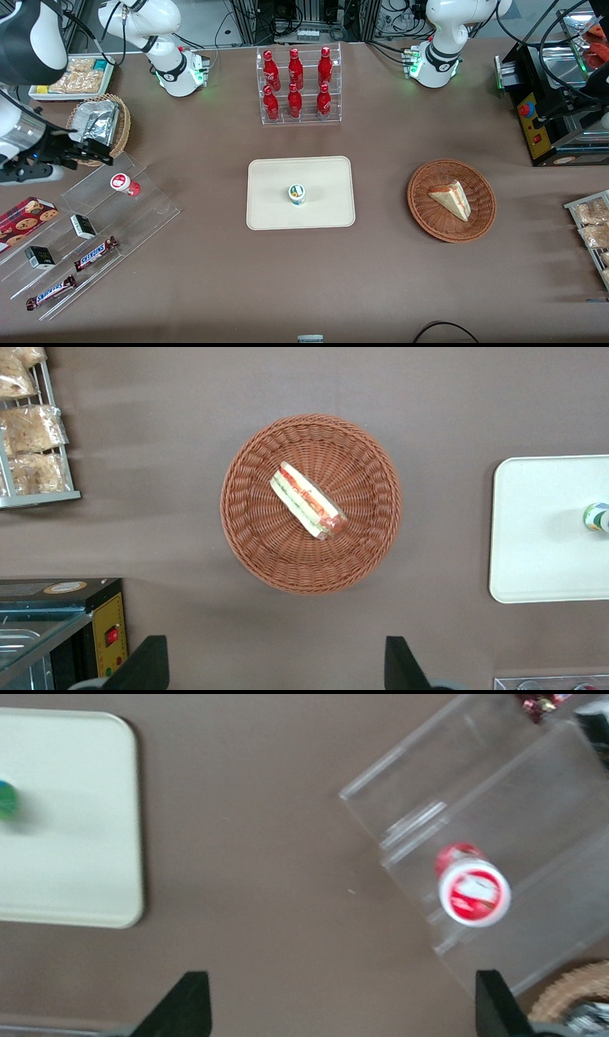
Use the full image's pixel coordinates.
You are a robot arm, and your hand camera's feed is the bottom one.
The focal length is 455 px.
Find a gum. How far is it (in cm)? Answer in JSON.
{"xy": [1, 799], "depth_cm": 53.6}
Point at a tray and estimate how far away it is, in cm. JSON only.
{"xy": [75, 842], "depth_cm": 56.1}
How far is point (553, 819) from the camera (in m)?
0.528
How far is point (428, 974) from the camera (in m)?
0.571
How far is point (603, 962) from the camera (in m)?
0.548
